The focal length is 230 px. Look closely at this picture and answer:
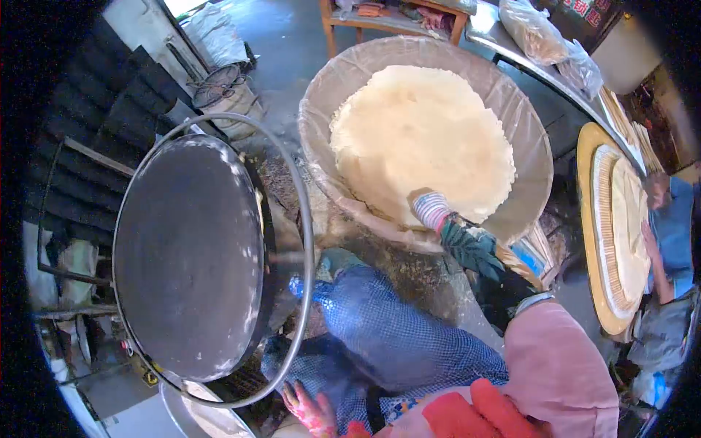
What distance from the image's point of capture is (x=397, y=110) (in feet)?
2.205

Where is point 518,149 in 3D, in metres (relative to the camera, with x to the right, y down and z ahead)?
(0.517, -0.284, 0.595)

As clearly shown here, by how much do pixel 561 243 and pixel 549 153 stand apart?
683mm

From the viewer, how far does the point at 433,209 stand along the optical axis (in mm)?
503

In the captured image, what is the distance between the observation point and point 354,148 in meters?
0.639

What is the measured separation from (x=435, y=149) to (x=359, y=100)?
0.305 meters

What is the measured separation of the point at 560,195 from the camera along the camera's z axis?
2.983 feet

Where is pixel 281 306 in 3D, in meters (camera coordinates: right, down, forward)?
(-0.236, 0.205, 0.569)

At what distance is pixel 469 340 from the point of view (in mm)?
361

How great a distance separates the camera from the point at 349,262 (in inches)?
32.00

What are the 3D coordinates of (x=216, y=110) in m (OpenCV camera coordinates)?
(-0.689, -0.570, 0.752)

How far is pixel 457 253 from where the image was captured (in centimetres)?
38.6

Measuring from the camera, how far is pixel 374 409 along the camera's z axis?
0.344m

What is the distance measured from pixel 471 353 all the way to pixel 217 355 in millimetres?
509

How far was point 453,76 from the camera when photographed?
655 millimetres
